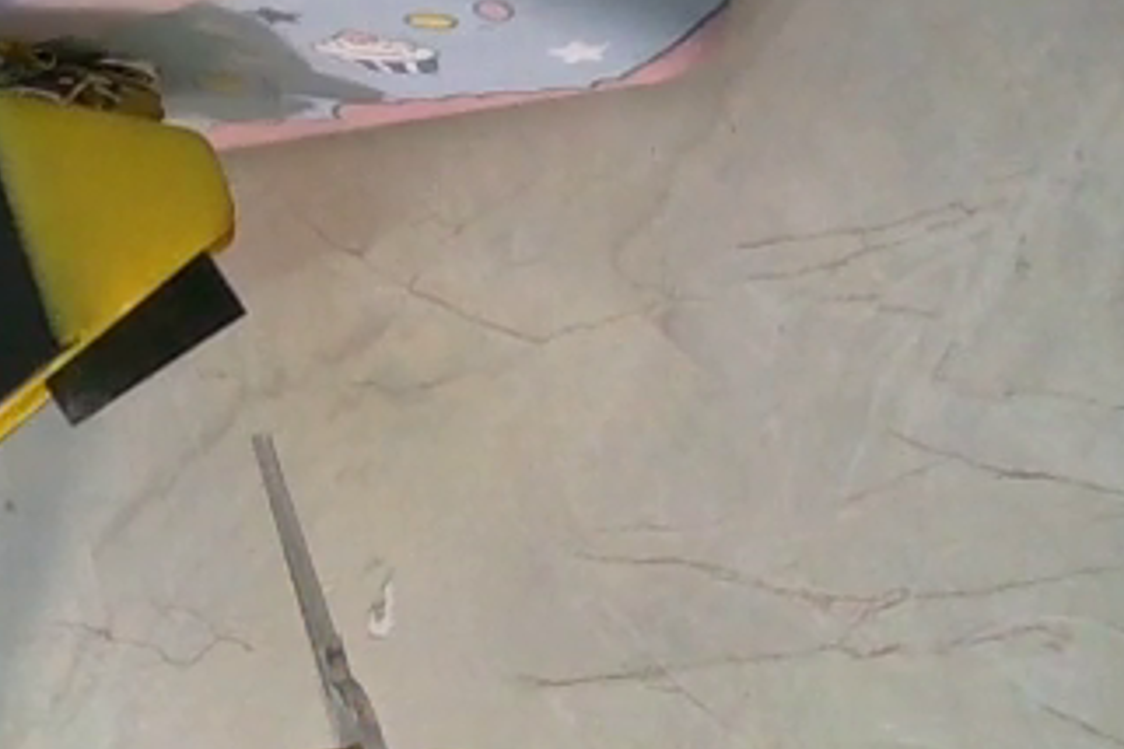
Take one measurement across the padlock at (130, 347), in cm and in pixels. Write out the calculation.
True span: about 3.1 cm
Edges: (52, 400), (227, 283)
Apparent span = sqrt((227 - 52)^2 + (400 - 283)^2) = 211 px
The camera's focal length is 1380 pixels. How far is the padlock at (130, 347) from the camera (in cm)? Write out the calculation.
Depth = focal length * true span / apparent span = 1380 * 3.1 / 211 = 20.3 cm
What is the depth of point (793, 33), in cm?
17.4
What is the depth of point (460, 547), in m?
0.212
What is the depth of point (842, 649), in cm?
16.2
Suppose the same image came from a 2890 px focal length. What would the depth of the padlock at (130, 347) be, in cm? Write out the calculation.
Depth = focal length * true span / apparent span = 2890 * 3.1 / 211 = 42.5 cm
